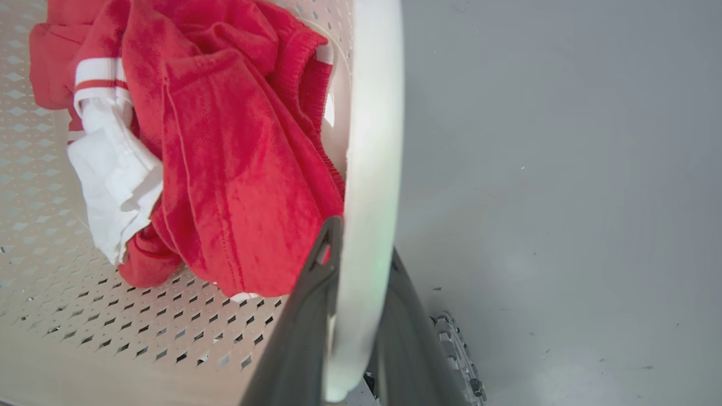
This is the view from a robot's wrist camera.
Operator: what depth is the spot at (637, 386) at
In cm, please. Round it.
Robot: 43
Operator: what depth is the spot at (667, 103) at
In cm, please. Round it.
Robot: 37
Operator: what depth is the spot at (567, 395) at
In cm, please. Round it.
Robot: 45
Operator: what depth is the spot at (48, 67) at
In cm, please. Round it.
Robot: 20
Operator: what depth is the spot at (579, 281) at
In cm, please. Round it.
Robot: 42
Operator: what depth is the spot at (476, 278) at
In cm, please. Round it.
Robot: 44
